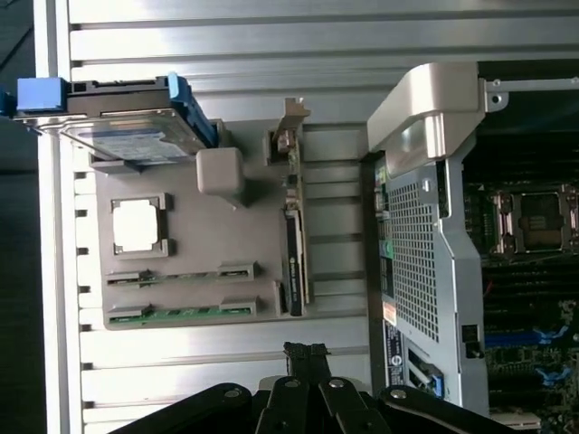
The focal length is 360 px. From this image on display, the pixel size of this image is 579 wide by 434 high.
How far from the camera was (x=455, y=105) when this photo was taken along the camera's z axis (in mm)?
214

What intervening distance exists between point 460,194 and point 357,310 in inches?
7.42

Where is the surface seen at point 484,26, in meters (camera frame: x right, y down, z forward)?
(0.216, -0.215, 0.389)

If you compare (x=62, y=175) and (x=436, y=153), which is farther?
(x=62, y=175)

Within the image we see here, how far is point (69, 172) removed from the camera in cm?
37.2

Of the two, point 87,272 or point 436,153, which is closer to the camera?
point 436,153

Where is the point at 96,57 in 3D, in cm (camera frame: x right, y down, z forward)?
(-20.6, -17.6, 37.8)

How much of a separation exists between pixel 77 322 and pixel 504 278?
44.4cm

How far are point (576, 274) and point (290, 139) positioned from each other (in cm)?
32.7

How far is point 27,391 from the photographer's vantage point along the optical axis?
1180 mm

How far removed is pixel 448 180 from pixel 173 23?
1.092 feet

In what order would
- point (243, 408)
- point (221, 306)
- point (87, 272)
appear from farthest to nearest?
point (87, 272) > point (221, 306) > point (243, 408)

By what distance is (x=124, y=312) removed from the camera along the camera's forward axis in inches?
13.42

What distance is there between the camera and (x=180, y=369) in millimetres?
369

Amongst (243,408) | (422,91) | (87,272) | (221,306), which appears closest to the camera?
(243,408)

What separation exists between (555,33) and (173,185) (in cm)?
44.7

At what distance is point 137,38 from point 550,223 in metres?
0.48

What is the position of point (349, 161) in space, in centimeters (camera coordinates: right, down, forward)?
(6.5, -6.4, 38.3)

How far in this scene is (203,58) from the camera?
1.257 ft

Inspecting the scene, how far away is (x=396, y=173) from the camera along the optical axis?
30.3 centimetres

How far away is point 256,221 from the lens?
0.37 metres

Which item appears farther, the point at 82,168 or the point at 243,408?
the point at 82,168

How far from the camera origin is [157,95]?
0.725 feet
